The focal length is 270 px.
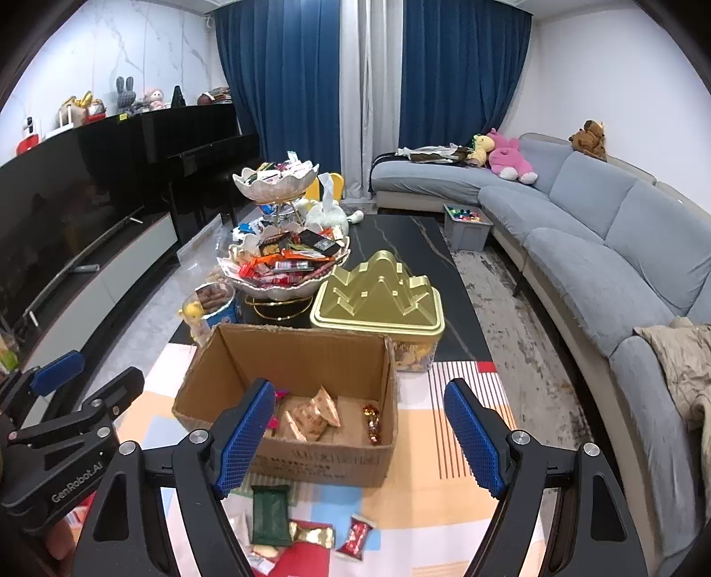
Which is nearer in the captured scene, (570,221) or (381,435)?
(381,435)

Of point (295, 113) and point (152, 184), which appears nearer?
point (152, 184)

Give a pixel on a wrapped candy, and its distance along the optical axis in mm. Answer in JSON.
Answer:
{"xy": [372, 424], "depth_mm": 369}

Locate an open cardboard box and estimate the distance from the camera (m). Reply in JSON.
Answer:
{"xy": [214, 368], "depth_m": 0.326}

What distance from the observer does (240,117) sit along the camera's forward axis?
2.047 meters

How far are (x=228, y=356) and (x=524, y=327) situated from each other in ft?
3.962

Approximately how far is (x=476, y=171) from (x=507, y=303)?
118.0cm

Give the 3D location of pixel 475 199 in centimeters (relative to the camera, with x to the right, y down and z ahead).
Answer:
(79.9, -73.2, 166.8)

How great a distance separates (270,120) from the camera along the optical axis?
201.7cm

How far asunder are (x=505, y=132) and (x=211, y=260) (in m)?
2.847

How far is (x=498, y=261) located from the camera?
1.559 m

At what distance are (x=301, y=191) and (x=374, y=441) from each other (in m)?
0.500

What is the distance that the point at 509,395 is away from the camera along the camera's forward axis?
84.0cm

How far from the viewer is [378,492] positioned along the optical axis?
11.96 inches

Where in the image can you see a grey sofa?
(600, 248)

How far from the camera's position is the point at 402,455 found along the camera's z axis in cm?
34.7

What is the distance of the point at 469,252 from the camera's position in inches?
64.59

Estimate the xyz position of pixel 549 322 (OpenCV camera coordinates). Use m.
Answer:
(0.938, 0.079, 1.123)

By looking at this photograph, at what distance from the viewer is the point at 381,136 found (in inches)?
86.16

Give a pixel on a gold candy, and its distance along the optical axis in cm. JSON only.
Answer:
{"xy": [312, 534], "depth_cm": 24.8}

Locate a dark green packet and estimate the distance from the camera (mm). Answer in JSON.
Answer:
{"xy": [270, 513], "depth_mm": 262}

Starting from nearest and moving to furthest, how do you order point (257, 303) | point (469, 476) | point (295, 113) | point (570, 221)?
point (469, 476) < point (257, 303) < point (570, 221) < point (295, 113)

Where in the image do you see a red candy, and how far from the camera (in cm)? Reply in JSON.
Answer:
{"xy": [355, 536], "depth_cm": 24.1}
